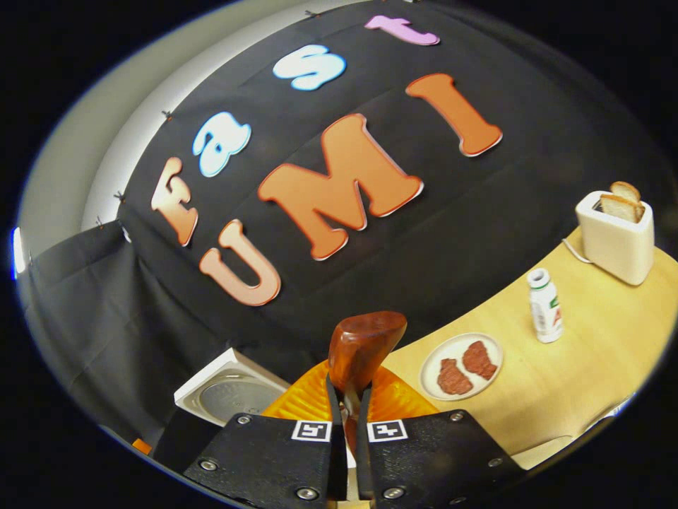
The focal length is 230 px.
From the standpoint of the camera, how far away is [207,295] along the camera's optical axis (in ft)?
2.74

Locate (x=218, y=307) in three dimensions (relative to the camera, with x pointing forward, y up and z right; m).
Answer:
(0.845, -0.255, -0.519)

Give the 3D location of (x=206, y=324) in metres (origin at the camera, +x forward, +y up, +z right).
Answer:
(0.861, -0.356, -0.611)

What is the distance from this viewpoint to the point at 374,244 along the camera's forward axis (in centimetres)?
62.1

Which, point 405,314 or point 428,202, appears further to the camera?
point 405,314

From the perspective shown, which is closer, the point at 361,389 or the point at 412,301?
the point at 361,389

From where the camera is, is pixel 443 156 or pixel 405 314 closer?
pixel 443 156

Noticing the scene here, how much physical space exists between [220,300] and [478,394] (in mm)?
949

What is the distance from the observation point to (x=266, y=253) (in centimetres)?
69.9

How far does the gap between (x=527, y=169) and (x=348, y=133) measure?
532 mm

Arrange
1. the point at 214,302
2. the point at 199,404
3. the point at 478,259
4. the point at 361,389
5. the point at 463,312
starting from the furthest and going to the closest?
1. the point at 214,302
2. the point at 463,312
3. the point at 478,259
4. the point at 199,404
5. the point at 361,389

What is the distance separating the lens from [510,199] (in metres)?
0.49

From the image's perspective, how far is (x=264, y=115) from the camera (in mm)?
529

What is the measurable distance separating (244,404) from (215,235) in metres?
0.61

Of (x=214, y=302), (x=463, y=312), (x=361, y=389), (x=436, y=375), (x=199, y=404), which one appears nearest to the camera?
(x=361, y=389)

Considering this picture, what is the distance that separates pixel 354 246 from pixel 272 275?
0.991ft

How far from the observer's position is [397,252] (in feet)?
2.03

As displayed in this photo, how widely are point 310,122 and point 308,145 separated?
79 mm

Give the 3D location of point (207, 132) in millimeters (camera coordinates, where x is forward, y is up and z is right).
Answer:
(573, 481, -461)

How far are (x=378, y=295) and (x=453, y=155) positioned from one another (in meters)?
0.51

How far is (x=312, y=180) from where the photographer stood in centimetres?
58.3

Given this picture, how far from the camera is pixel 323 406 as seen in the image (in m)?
0.08

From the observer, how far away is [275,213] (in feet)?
2.10
